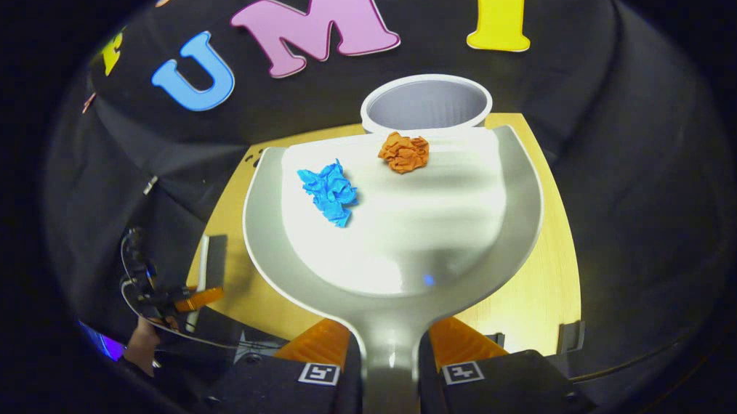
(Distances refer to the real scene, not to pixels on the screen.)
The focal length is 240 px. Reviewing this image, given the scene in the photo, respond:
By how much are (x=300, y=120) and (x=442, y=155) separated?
542mm

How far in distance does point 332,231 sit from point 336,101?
0.47 meters

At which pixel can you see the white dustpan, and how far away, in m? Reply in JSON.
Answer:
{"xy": [394, 228], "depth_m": 0.149}

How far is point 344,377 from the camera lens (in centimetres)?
6.5

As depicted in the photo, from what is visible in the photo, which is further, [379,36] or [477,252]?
[379,36]

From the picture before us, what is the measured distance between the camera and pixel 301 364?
65mm

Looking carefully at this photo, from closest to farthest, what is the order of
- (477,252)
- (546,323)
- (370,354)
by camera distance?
(370,354) → (477,252) → (546,323)

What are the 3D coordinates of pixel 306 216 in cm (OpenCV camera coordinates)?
(-4.5, 0.7, 16.5)

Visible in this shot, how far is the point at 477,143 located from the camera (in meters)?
0.15

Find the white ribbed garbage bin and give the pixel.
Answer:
(427, 104)

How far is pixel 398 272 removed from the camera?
13.9cm

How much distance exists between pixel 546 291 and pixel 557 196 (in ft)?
0.77

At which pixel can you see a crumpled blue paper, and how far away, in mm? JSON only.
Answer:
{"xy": [330, 192], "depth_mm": 157}

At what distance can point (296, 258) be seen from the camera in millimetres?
154

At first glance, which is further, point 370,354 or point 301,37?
point 301,37

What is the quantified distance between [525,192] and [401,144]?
0.295ft

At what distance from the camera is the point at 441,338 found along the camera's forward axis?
0.09 m

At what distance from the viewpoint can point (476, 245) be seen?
13.2cm

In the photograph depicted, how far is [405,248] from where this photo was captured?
14.3 centimetres

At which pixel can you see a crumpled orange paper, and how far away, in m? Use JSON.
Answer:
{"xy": [404, 152], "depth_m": 0.153}

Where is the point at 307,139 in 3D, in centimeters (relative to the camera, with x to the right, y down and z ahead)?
(-18.5, -22.4, 65.0)
